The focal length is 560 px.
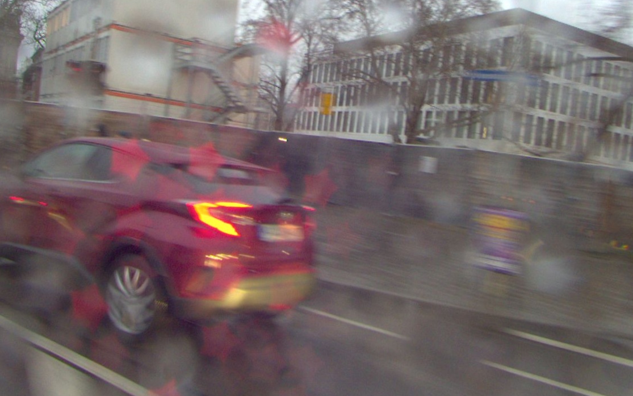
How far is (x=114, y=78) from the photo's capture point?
24.2 meters

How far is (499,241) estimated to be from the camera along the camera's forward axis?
8048 mm

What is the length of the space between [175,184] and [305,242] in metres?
1.13

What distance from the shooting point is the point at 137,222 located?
4237 mm

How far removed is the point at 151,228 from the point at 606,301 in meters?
7.56

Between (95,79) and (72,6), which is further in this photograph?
(72,6)

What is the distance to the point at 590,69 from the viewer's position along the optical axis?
57.4 ft

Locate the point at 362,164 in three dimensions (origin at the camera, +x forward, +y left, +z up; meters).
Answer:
(17.58, -1.41, 1.03)

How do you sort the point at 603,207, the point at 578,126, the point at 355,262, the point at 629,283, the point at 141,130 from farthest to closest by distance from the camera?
the point at 141,130, the point at 578,126, the point at 603,207, the point at 629,283, the point at 355,262

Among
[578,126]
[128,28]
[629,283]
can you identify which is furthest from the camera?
[128,28]

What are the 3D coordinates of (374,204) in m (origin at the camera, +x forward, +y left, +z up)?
(17.14, -1.74, -0.17)

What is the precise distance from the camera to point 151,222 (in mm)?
4135

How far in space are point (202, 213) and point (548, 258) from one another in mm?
12494

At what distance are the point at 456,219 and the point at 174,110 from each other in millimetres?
15497

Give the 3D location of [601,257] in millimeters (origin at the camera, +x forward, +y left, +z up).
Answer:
(13930, -6828, -1353)

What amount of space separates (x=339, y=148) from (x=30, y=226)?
44.6 ft

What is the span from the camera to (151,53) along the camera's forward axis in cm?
2502

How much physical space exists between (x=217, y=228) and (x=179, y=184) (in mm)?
516

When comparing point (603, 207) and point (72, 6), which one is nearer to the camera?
point (603, 207)

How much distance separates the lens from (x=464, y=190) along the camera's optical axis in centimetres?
1553

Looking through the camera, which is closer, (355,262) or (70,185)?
(70,185)

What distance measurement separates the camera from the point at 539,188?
14.6m

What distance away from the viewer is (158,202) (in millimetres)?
4220
